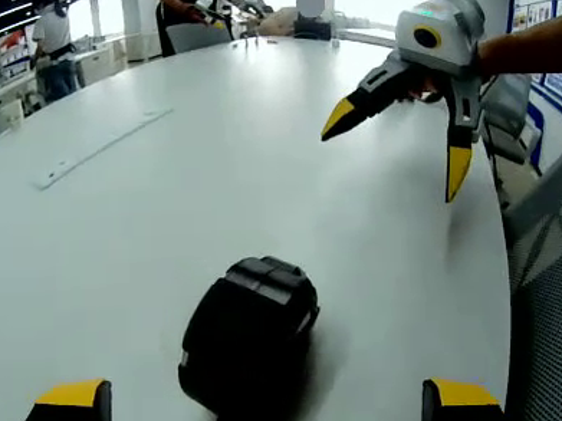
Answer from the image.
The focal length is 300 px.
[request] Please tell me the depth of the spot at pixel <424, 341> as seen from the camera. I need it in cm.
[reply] 19.7 cm
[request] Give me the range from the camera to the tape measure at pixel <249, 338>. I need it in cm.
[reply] 11.6 cm
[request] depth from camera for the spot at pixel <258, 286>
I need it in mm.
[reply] 131 mm
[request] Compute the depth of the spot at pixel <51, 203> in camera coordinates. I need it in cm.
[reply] 32.9 cm
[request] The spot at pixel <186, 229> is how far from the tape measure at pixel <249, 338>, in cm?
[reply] 19.5 cm
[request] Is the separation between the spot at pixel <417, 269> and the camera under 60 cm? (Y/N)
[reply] Y
